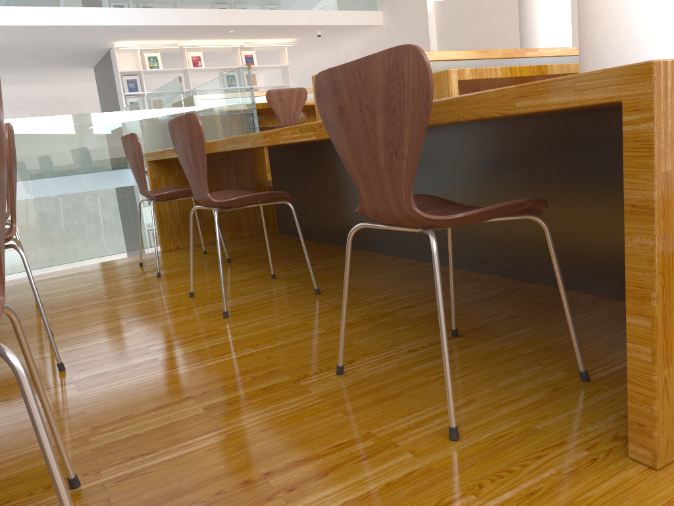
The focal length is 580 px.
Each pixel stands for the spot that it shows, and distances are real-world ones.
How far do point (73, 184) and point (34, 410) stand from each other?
9.74 feet

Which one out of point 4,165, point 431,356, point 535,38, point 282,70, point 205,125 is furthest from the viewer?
point 282,70

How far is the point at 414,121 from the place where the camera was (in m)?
1.01

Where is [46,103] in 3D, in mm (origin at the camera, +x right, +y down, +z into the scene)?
(-5966, -3074, 11983)

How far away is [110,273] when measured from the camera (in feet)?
10.1

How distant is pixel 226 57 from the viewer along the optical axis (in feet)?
36.3

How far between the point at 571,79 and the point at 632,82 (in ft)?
0.33

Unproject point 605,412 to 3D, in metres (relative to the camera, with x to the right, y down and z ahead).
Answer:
(0.50, 0.30, 1.08)

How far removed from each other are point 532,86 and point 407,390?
673 millimetres

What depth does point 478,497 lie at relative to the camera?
0.88 meters

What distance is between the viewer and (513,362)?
136 centimetres

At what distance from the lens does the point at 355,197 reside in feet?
9.51

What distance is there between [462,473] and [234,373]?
0.71m

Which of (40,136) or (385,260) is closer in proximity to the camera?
(385,260)

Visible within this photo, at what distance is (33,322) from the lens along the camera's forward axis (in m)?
2.22

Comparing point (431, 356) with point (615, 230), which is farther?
point (615, 230)

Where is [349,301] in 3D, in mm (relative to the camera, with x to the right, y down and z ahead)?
(42, 168, 2030)

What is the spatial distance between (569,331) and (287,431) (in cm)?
80

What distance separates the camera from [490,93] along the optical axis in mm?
1042

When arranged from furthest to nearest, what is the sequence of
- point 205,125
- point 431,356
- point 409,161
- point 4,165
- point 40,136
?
1. point 205,125
2. point 40,136
3. point 431,356
4. point 409,161
5. point 4,165

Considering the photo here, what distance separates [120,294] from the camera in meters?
2.55

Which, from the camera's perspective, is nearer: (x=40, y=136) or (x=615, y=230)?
(x=615, y=230)

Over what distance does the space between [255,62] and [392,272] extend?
834cm
